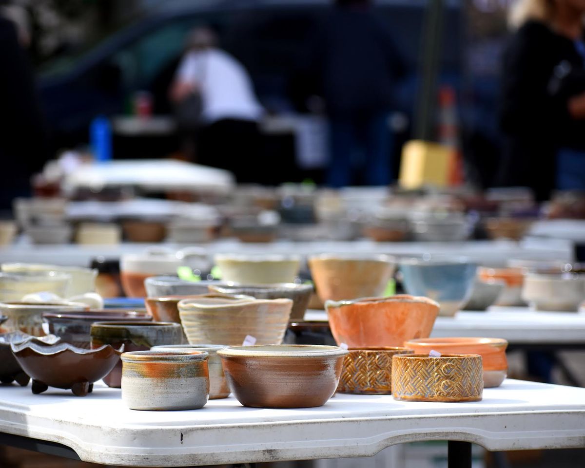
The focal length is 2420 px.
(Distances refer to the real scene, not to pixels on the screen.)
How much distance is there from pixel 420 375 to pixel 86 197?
8.09 metres

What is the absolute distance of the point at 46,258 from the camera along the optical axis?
7.57 metres

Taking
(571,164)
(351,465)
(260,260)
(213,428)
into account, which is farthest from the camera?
(571,164)

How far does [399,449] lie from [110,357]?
3.89 m

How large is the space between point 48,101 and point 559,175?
9.50 metres

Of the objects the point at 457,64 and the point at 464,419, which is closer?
the point at 464,419

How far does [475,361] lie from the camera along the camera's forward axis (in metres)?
3.38

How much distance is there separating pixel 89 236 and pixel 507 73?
113 inches

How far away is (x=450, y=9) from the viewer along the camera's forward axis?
798 inches

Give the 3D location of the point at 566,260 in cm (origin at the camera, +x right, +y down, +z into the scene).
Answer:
(87, 9, 769)

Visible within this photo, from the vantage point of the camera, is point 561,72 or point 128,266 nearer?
point 128,266

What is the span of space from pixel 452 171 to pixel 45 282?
13345mm

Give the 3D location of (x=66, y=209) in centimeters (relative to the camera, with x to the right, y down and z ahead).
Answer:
(-92, -10, 981)

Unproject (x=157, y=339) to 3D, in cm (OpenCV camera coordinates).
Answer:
(-20, 16, 361)

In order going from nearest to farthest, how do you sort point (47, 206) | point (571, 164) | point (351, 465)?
point (351, 465) → point (47, 206) → point (571, 164)

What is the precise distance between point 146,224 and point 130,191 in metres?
4.12

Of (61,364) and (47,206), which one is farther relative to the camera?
(47,206)

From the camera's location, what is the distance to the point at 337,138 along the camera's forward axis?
18.1 metres

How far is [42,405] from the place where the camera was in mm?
3217

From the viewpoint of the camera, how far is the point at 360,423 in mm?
3020

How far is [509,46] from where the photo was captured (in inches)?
417

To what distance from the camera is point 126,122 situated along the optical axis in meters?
20.3

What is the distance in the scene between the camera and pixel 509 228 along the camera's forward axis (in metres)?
8.62
